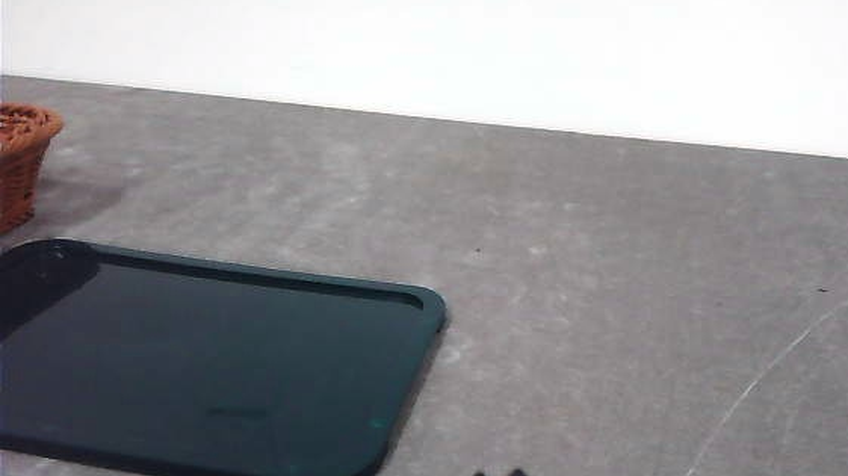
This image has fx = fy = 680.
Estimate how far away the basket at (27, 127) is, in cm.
45.5
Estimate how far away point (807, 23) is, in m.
0.618
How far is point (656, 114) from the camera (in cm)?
67.7
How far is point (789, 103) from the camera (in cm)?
65.5
